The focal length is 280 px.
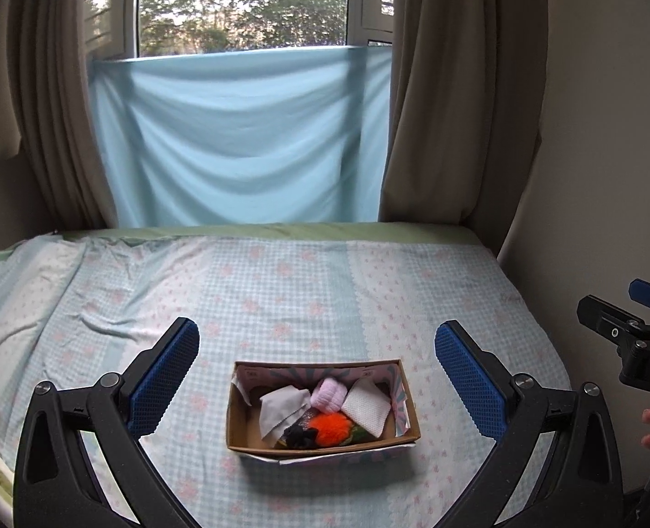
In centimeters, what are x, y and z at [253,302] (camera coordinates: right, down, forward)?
(-18.4, 10.1, 70.5)

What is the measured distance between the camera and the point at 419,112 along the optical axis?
2.440 ft

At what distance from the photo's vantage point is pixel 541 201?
29.94 inches

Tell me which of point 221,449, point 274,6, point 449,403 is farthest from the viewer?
point 274,6

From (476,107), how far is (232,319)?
93.8cm

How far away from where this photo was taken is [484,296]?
73.8 cm

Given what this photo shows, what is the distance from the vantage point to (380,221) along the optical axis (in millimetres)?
1054

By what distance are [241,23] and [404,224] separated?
3.254 ft

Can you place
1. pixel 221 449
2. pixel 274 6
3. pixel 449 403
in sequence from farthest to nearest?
pixel 274 6 > pixel 449 403 > pixel 221 449

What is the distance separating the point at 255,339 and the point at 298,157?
2.367ft

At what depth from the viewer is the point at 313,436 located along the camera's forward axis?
15.89 inches

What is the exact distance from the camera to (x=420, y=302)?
725 millimetres

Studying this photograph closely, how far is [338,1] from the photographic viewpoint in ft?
2.261

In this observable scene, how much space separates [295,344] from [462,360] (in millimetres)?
565

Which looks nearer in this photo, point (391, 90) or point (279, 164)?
point (391, 90)

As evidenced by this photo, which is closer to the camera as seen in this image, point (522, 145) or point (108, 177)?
point (522, 145)

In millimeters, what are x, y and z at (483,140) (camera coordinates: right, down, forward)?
(548, -411, 786)

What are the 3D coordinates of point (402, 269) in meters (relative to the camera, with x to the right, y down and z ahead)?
(0.229, 0.019, 0.816)

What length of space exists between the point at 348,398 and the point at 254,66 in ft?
3.394

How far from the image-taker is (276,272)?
79.1cm

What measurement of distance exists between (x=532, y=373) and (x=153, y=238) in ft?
4.060

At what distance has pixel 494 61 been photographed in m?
0.603

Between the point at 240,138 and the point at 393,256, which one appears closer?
the point at 393,256
